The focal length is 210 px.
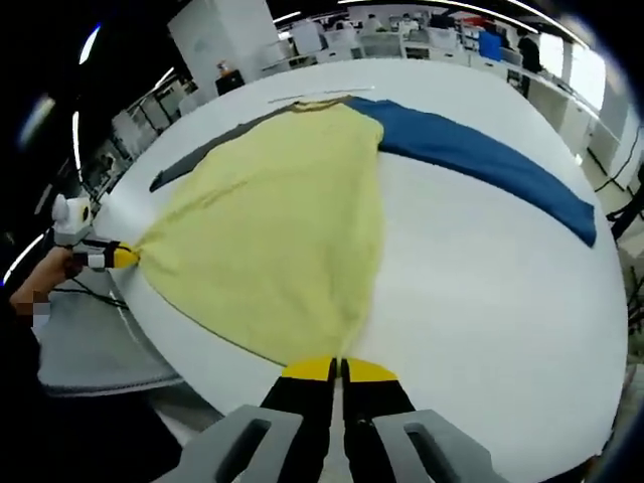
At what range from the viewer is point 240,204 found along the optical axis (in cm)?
22.8

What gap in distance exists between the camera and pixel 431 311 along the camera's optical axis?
5.07 inches

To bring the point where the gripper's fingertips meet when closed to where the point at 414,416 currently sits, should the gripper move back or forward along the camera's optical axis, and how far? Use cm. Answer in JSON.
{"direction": "back", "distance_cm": 7.2}

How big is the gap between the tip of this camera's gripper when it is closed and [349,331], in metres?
0.010

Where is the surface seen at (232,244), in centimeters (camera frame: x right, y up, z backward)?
(-10.2, 1.5, -19.9)

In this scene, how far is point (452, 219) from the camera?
159 millimetres

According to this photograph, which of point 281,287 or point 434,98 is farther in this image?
point 434,98

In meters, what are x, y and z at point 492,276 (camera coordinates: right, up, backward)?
(0.119, -0.013, -0.127)

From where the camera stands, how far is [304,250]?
0.571ft

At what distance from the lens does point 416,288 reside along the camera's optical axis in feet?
0.457

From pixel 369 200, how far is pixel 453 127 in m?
0.202

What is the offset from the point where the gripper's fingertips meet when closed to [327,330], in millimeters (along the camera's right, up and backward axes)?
(-15, 8, -9)

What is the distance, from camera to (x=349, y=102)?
31.6cm

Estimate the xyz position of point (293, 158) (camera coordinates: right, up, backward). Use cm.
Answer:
(-5.2, 12.9, -25.0)

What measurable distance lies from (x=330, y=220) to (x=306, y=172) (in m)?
0.084

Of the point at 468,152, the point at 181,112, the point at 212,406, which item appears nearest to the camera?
the point at 212,406

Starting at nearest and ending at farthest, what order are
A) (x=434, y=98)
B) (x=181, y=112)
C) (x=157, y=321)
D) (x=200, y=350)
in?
(x=200, y=350)
(x=157, y=321)
(x=434, y=98)
(x=181, y=112)

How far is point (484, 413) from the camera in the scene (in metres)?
0.084

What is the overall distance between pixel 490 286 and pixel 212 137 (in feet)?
2.029

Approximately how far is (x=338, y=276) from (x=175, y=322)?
6.92 inches

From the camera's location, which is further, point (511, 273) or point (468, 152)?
point (468, 152)

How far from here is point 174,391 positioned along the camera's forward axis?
0.139 m

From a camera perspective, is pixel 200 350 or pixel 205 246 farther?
pixel 205 246

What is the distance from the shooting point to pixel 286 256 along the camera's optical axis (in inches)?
6.90

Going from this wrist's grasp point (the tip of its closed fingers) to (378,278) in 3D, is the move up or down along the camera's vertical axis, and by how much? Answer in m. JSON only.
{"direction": "up", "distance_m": 0.041}

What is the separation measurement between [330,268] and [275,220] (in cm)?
8.0

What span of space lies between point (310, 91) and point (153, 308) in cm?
57.2
